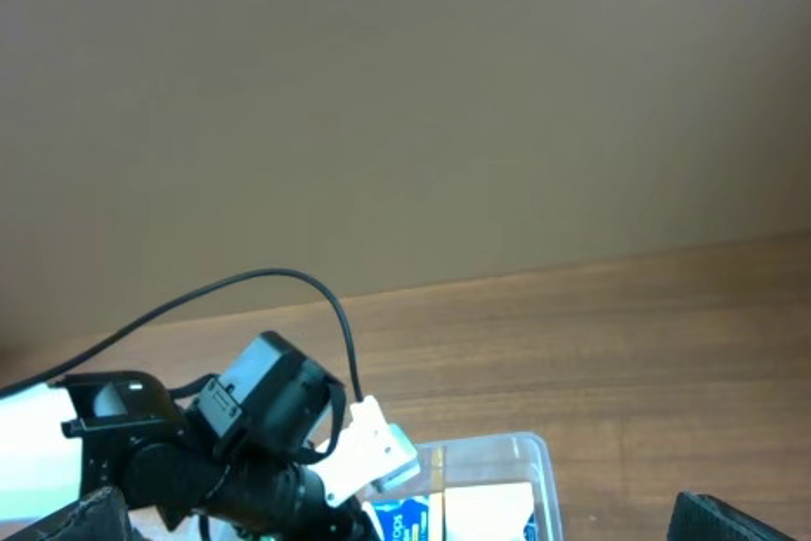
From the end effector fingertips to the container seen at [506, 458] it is 17.0 in.
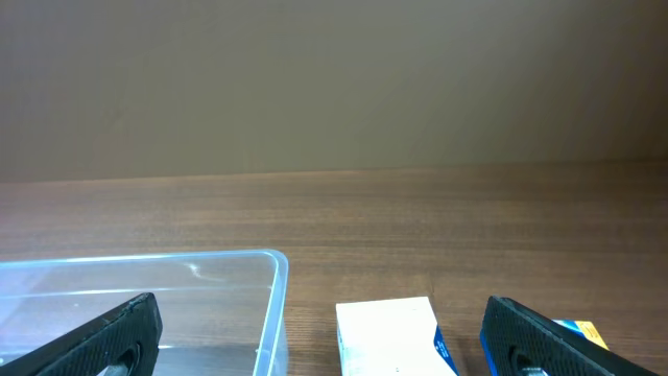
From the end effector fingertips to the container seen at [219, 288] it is 8.3 in.
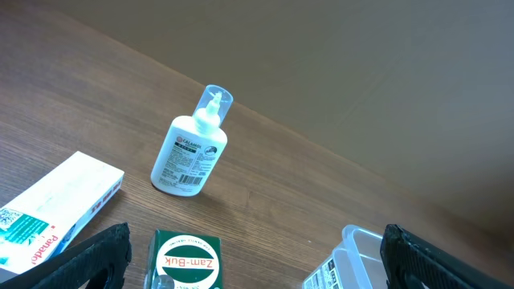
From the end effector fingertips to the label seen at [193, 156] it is 7.8 in.
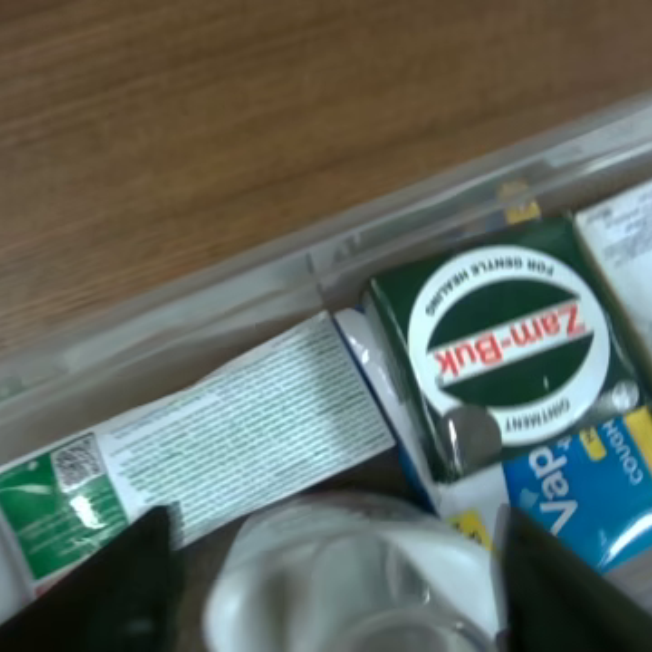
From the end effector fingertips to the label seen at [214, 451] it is 3.8 in.
